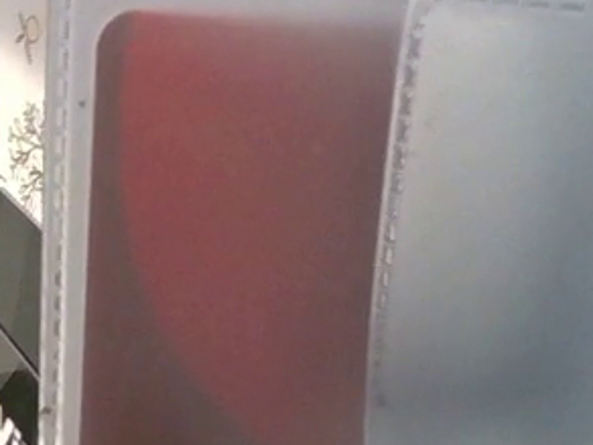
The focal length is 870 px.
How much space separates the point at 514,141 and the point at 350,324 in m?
0.022

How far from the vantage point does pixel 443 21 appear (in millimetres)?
78

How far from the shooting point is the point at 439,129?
81 mm

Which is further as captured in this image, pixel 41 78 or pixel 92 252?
pixel 41 78

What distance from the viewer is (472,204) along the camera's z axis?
0.084 m

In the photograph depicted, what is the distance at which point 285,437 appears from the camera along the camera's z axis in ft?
0.273

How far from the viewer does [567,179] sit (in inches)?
3.38

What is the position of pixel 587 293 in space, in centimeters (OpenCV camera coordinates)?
(2.8, 0.7, 8.9)

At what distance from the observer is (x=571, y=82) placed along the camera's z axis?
0.083 metres

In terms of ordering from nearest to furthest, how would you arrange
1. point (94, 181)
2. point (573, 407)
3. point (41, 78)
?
point (94, 181) → point (573, 407) → point (41, 78)

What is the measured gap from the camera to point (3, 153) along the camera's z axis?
0.200 meters

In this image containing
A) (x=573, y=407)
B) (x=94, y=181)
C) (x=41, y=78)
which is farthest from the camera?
(x=41, y=78)

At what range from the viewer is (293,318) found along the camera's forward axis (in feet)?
0.262

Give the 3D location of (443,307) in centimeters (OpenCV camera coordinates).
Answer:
(1.4, 0.8, 8.7)

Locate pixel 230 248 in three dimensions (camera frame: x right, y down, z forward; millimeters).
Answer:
(-6, 2, 75)

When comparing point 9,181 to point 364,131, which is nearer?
point 364,131

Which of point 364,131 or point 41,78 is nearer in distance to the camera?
point 364,131

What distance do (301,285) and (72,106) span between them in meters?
0.027

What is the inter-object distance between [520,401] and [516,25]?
3.7 centimetres

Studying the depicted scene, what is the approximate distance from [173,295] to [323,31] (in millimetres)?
25

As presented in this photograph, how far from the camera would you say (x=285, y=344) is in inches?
3.17
